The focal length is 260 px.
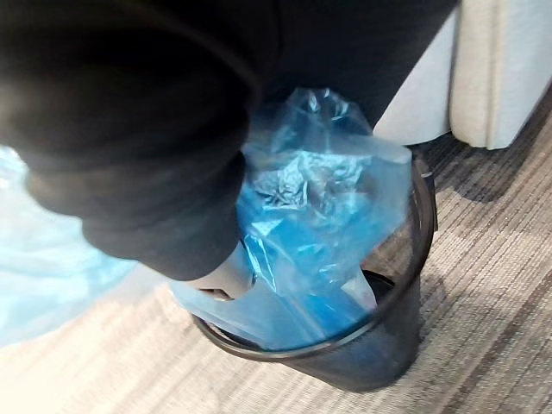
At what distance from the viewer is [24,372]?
2.354ft

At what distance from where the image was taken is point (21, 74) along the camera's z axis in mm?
70

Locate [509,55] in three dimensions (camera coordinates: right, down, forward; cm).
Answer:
(22.2, -14.8, 23.4)

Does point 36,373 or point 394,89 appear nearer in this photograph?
point 394,89

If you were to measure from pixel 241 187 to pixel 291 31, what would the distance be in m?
0.042

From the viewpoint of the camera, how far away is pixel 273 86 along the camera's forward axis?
3.17 inches

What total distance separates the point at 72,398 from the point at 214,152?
808 mm

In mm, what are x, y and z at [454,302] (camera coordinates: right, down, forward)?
(266, 122, 370)

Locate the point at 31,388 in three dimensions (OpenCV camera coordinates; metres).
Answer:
(-0.624, 0.454, 0.670)

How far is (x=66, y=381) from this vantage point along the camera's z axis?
2.052ft

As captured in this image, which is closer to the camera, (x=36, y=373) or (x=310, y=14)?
(x=310, y=14)

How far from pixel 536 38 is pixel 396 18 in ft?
1.011

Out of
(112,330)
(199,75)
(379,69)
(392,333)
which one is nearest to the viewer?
(199,75)

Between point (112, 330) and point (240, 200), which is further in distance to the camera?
point (112, 330)

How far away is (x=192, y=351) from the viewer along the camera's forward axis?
0.514m

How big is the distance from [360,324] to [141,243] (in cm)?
17.8

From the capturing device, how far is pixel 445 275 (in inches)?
15.40

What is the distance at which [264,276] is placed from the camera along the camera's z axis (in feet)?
0.354

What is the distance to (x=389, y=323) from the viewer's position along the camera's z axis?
0.725 feet

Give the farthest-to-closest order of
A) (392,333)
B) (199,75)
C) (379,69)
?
(392,333), (379,69), (199,75)

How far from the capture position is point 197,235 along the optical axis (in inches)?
3.12

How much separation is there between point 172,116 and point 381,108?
0.081 meters

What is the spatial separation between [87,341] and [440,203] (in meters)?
0.859
